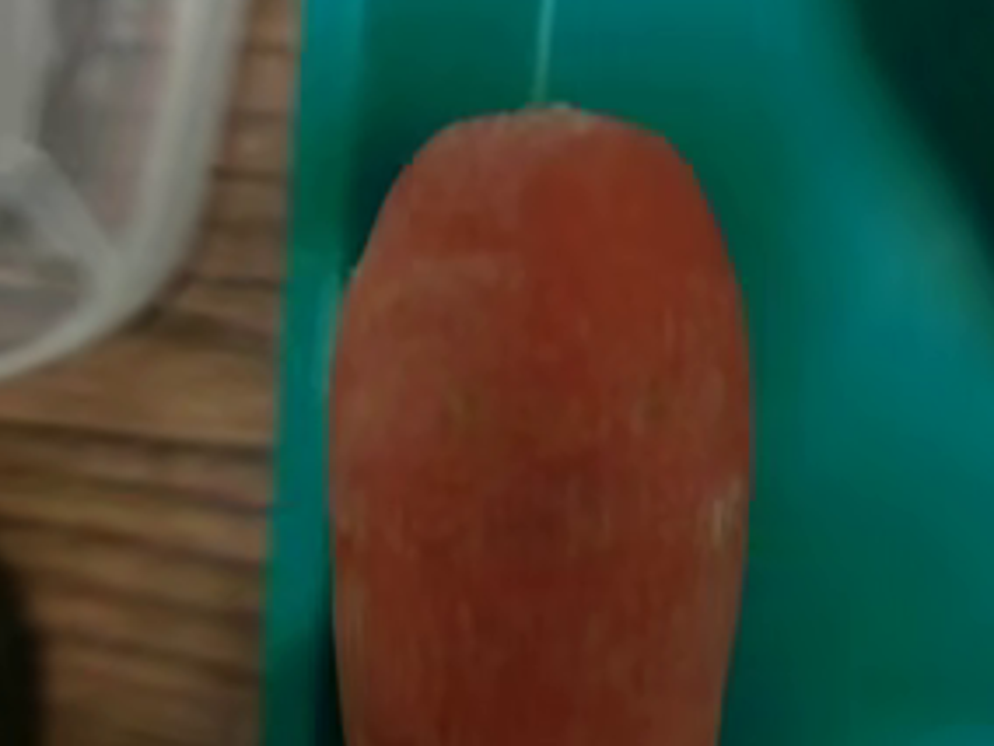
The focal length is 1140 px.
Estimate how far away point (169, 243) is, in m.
0.11
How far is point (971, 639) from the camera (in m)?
0.10
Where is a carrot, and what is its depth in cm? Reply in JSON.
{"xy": [544, 369], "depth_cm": 6.8}
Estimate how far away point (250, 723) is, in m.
0.12
